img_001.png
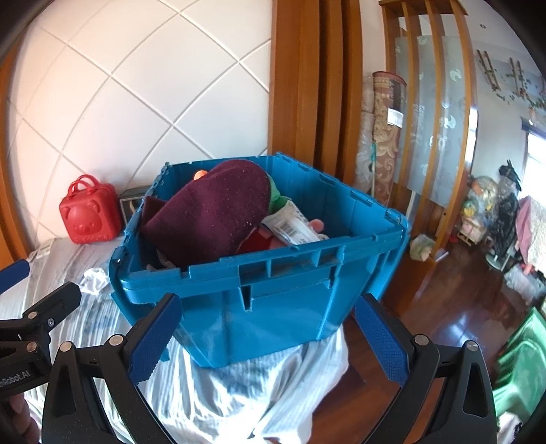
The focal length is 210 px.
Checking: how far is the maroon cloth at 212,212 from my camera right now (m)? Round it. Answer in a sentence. The range from the camera to the maroon cloth at 212,212 is 0.23 m.
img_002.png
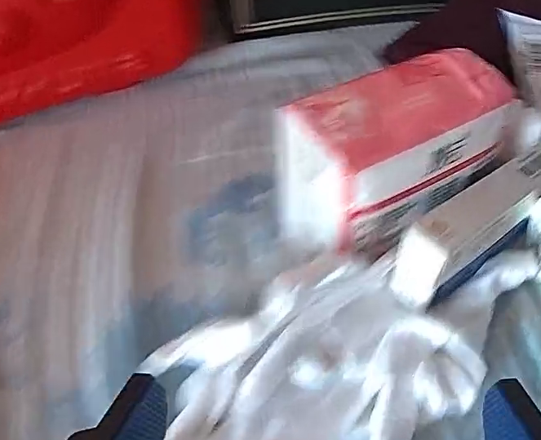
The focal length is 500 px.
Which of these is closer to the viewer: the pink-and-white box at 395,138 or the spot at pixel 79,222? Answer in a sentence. Between the pink-and-white box at 395,138 and the spot at pixel 79,222, the one closer to the camera is the pink-and-white box at 395,138.
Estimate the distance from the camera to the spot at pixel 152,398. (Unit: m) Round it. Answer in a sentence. Relative to the camera, the spot at pixel 152,398 sits at a depth of 0.11 m.
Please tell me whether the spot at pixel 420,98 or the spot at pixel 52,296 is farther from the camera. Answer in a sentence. Of the two, the spot at pixel 420,98 and the spot at pixel 52,296, the farther is the spot at pixel 52,296.
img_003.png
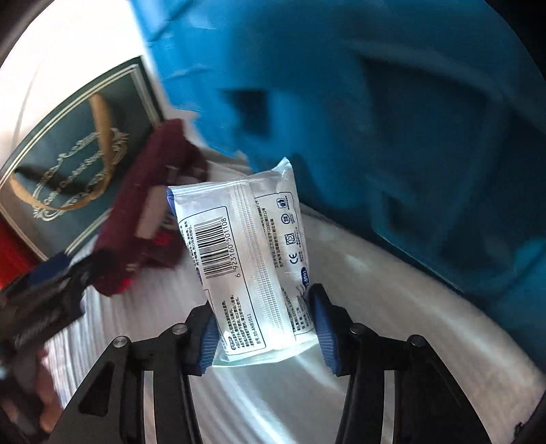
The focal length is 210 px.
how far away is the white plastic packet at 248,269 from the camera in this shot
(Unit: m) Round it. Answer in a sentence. From the lens, the white plastic packet at 248,269 is about 0.10 m away.
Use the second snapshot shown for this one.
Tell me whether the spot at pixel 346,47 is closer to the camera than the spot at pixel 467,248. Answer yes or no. no
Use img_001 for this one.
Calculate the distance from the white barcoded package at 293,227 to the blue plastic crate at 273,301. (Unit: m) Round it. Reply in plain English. Straight-line distance, the white barcoded package at 293,227 to the blue plastic crate at 273,301: 0.10 m.
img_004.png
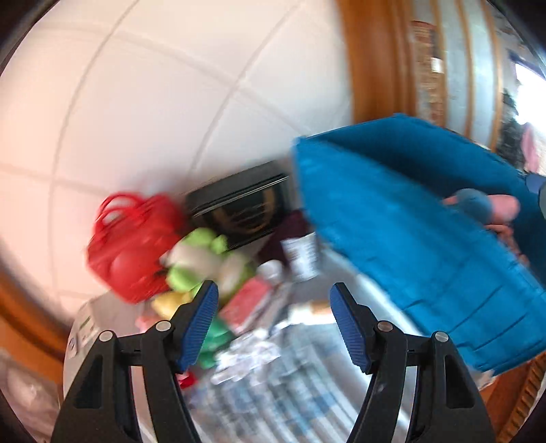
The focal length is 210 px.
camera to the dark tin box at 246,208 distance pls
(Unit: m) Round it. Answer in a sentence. The estimated depth of the dark tin box at 246,208 from the camera is 0.49 m.
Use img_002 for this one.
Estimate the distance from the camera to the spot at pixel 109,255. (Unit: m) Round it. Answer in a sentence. Seen from the camera, the spot at pixel 109,255 lies at a depth of 0.25 m.
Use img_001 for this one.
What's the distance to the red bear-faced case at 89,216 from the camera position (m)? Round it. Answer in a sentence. The depth of the red bear-faced case at 89,216 is 0.58 m.
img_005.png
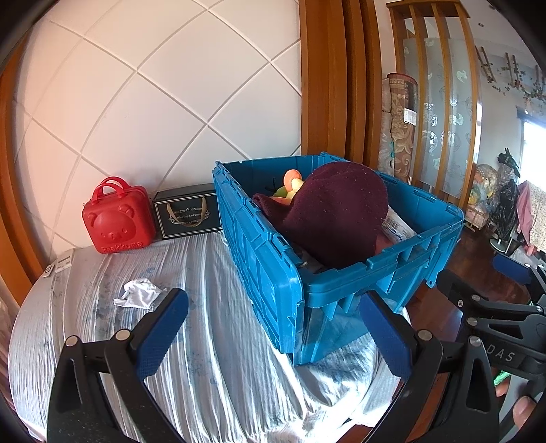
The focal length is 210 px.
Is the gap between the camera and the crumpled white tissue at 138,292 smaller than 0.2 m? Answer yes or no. no
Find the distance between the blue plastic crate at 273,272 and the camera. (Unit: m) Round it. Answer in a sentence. The estimated depth of the blue plastic crate at 273,272 from the camera is 0.18 m.
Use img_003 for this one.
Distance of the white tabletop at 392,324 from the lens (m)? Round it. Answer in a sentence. The picture puts the white tabletop at 392,324 at a depth of 0.09 m.
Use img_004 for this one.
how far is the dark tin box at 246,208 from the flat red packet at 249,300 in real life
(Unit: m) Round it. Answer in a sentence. Measured point to point, the flat red packet at 249,300 and the dark tin box at 246,208 are 0.22 m apart.
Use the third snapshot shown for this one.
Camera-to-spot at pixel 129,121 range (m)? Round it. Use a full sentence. The distance between the camera and the spot at pixel 129,121 comes out to 0.18 m.
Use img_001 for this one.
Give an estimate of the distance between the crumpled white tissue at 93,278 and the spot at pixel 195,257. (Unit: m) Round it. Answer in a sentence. Measured in 3D, the distance from the crumpled white tissue at 93,278 to the spot at pixel 195,257 is 0.51 m.
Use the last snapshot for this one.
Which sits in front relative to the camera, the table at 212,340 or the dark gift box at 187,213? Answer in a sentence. Measured from the camera, the closer of the table at 212,340 and the dark gift box at 187,213 is the table.
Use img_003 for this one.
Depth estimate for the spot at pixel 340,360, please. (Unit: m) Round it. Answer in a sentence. In camera coordinates, the spot at pixel 340,360 has a depth of 0.06 m.
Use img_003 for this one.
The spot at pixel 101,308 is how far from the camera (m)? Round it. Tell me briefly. The depth of the spot at pixel 101,308 is 0.13 m.
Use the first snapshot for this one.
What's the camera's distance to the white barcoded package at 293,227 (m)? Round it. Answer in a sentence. The range from the camera to the white barcoded package at 293,227 is 0.27 m.
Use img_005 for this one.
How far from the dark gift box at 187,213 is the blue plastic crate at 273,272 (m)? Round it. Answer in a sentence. Going straight from the blue plastic crate at 273,272 to the dark gift box at 187,213 covers 0.53 m.
